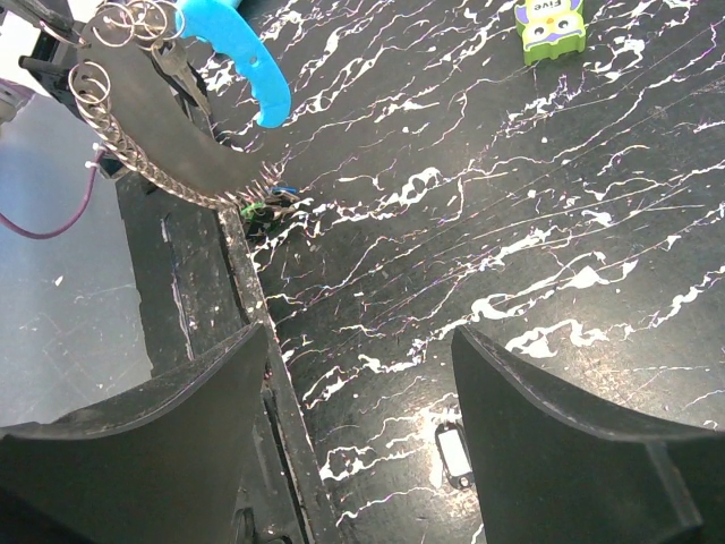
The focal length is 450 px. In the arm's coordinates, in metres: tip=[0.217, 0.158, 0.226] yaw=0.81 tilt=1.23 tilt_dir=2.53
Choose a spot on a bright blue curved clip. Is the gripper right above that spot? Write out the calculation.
Bright blue curved clip: at (215, 22)
Spot straight below the gripper: (467, 389)
Error right in the picture ≈ -0.105 m
Error up in the picture ≈ 0.206 m
Picture right, in the arm's axes = (cos(yaw), sin(yaw)) = (cos(0.81), sin(0.81)) = (0.689, 0.724)
Picture up, in the arm's axes = (-sin(yaw), cos(yaw)) = (-0.724, 0.689)
Move = error right × picture right + error up × picture up = -0.105 × (0.689, 0.724) + 0.206 × (-0.724, 0.689) = (-0.221, 0.066) m
New position = tip + move = (0.217, 0.158) + (-0.221, 0.066) = (-0.004, 0.224) m
Distance to move = √((-0.221)² + 0.066²) = 0.231 m
Lined up (within 0.02 m)? 0.231 ≥ 0.02, so no
